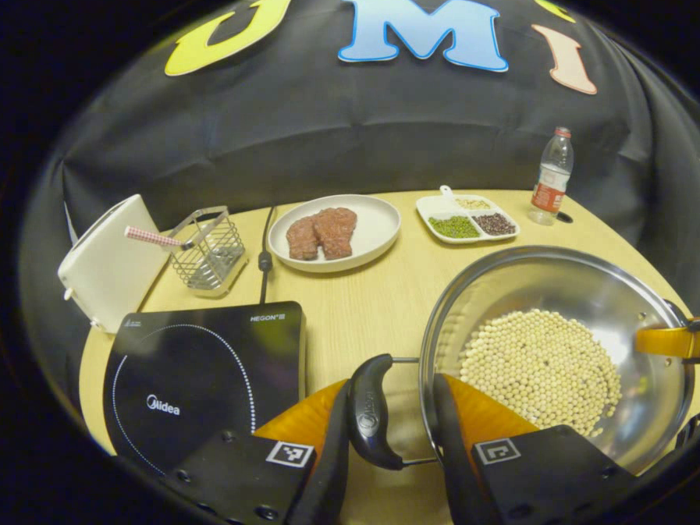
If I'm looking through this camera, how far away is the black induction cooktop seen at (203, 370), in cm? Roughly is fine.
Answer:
~18cm
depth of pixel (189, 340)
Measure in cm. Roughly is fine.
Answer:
~21cm
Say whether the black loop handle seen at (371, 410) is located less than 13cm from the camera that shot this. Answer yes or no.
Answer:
Yes
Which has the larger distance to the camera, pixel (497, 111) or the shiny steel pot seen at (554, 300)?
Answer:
Pixel (497, 111)
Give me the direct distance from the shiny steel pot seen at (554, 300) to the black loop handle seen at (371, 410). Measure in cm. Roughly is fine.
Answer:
~23cm
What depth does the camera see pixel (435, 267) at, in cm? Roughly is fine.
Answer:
~34cm
